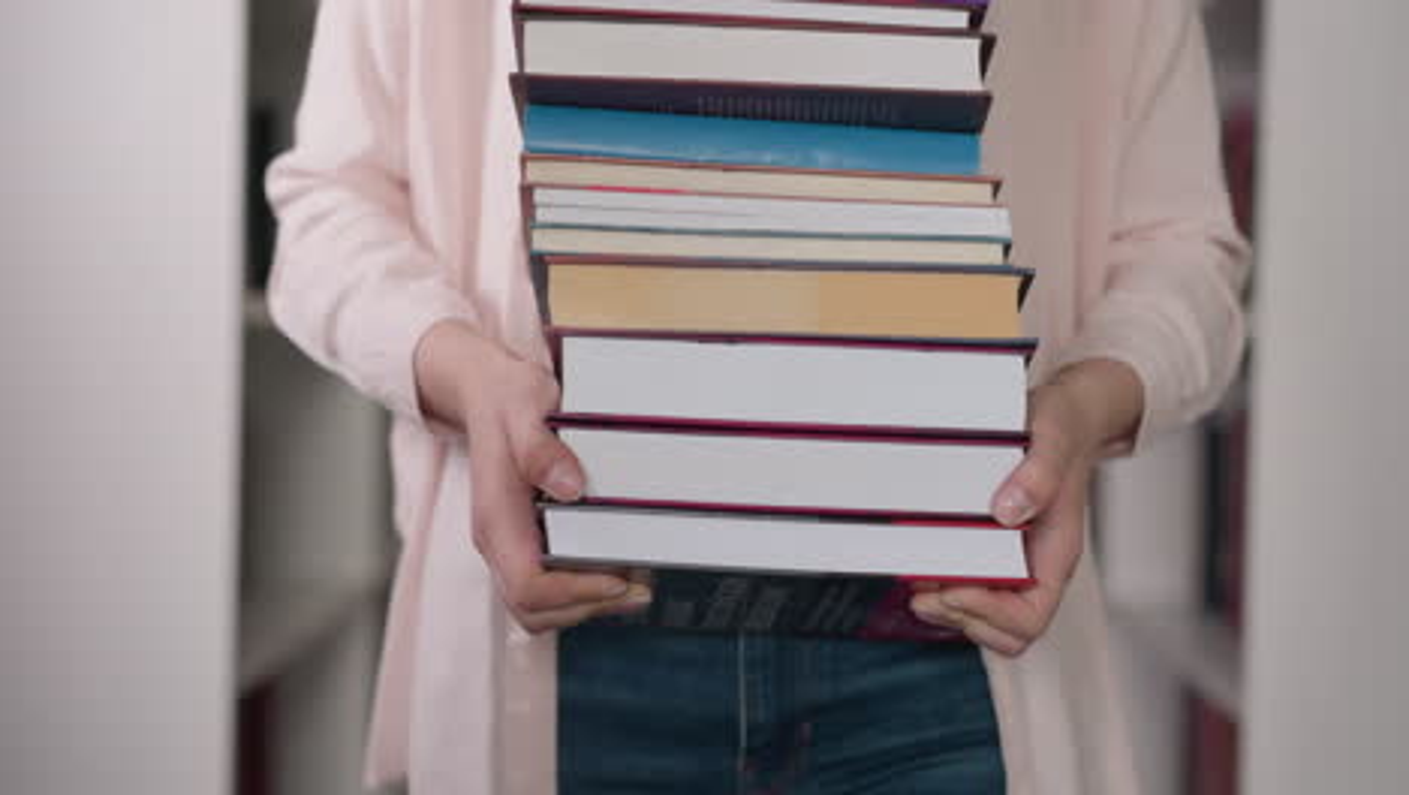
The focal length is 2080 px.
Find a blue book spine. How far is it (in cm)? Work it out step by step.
Location: (748, 143)
Edge pixels: (525, 130), (976, 155)
Size in the image = sqrt((976 - 525)^2 + (155 - 130)^2) = 452 px
Real size ≈ 22.2 cm
Distance = focal length * real size / size in the image = 2080 * 22.2 / 452 = 102.2 cm
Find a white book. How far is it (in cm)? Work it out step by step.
Location: (784, 543)
Edge pixels: (549, 531), (1025, 555)
Size in the image = sqrt((1025 - 549)^2 + (555 - 531)^2) = 477 px
Real size ≈ 23.1 cm
Distance = focal length * real size / size in the image = 2080 * 23.1 / 477 = 100.7 cm
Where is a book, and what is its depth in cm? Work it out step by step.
Location: (784, 567)
Edge pixels: (549, 555), (1025, 579)
Size in the image = sqrt((1025 - 549)^2 + (579 - 555)^2) = 477 px
Real size ≈ 23.2 cm
Distance = focal length * real size / size in the image = 2080 * 23.2 / 477 = 101.2 cm
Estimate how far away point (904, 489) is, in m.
1.00
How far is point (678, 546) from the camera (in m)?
1.01
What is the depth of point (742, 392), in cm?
99.5
